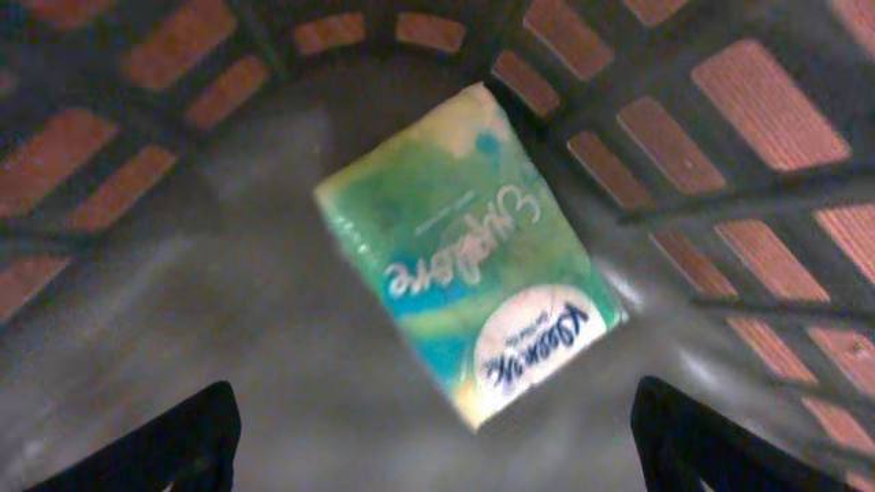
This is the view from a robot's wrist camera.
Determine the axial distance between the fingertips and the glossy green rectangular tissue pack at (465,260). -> 24 millimeters from the fingertips.
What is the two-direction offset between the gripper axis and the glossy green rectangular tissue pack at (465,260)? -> Go 7 millimeters right and 22 millimeters up.
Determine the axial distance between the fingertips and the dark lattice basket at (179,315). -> 34 millimeters from the fingertips.
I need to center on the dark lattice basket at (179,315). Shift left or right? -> The answer is left.
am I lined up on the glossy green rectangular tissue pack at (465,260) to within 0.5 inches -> nope
